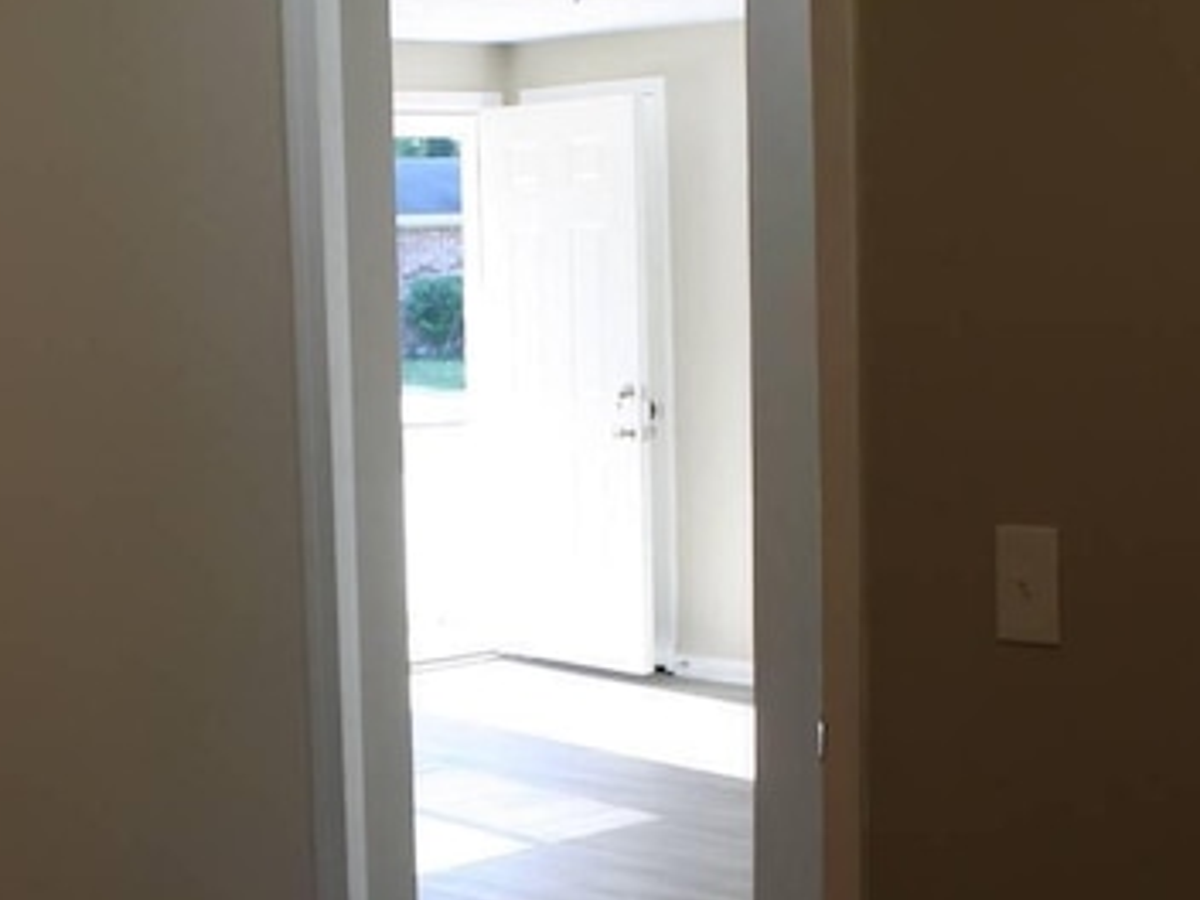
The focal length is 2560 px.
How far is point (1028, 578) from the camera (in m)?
2.846
